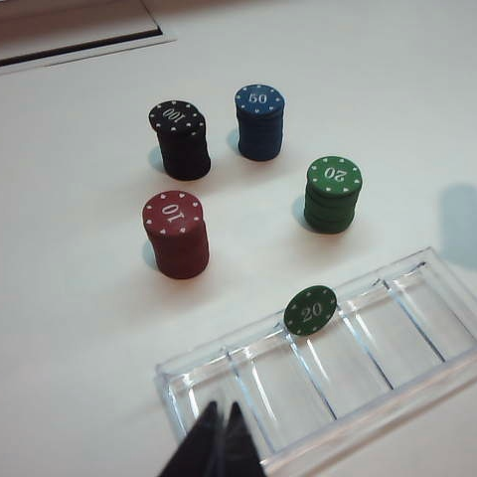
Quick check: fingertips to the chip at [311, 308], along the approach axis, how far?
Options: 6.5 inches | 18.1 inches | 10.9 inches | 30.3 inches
6.5 inches
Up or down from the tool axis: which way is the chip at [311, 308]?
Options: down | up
down
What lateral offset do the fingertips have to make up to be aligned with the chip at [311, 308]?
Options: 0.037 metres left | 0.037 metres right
0.037 metres right
